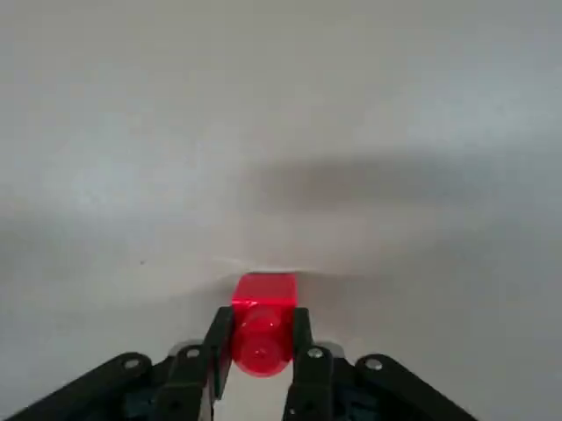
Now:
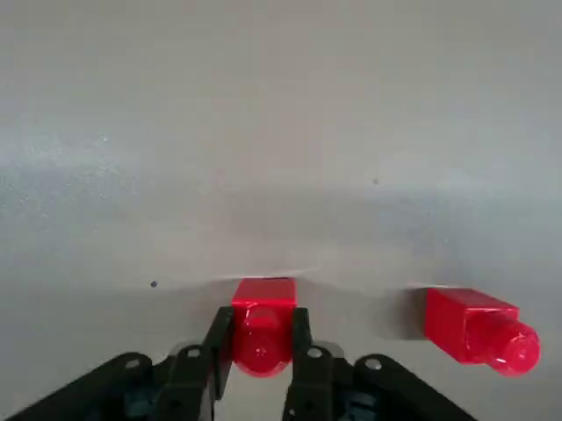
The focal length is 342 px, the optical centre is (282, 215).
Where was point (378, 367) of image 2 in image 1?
on the gripper
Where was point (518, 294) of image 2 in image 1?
out of view
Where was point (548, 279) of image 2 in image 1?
out of view
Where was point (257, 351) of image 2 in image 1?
moved
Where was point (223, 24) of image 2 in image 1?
out of view
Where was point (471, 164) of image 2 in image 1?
out of view
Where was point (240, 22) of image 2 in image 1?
out of view
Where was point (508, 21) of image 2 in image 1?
out of view
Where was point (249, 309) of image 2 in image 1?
moved
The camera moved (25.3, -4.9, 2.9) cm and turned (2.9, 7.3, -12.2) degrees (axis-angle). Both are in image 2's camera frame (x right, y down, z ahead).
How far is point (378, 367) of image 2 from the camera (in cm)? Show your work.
In image 1: it moves with the camera, so can't triangulate
Estimated depth ≈ 9.9 cm
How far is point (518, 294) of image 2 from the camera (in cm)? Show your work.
In image 1: out of view, so can't triangulate
Estimated depth ≈ 20.5 cm
